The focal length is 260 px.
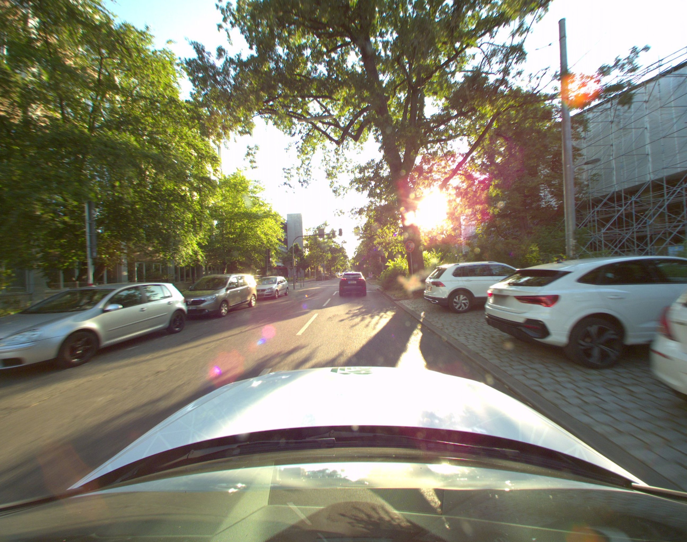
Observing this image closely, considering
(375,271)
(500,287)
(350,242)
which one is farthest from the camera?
(350,242)

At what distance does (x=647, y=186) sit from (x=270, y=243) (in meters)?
31.4

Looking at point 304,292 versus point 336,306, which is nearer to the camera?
point 336,306

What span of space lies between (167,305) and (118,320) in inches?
57.7

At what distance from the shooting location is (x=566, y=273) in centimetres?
399

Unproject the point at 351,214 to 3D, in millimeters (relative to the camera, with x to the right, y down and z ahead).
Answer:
(201, -3091, 14564)

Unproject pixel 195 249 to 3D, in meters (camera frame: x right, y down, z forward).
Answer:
(-8.05, -1.02, 13.53)

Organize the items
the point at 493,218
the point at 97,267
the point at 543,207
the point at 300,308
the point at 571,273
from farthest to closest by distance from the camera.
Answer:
1. the point at 543,207
2. the point at 493,218
3. the point at 97,267
4. the point at 300,308
5. the point at 571,273

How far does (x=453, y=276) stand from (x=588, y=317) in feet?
14.5

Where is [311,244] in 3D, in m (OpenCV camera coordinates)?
(-7.61, -5.16, 53.42)

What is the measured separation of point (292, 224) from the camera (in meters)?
79.5

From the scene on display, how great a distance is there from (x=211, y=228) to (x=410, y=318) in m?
10.7

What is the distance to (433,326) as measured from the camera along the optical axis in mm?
7009

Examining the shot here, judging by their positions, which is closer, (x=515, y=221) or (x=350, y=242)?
(x=515, y=221)

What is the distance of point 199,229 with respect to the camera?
1380 cm

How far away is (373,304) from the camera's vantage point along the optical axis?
39.8ft

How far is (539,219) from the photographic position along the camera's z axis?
27916 mm

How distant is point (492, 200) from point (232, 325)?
10.1 meters

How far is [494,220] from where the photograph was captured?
27.8m

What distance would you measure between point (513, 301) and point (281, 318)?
6.94 m

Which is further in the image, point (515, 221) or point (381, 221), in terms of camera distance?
point (515, 221)

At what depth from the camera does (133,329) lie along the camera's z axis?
585 centimetres

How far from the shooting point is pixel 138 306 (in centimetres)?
609
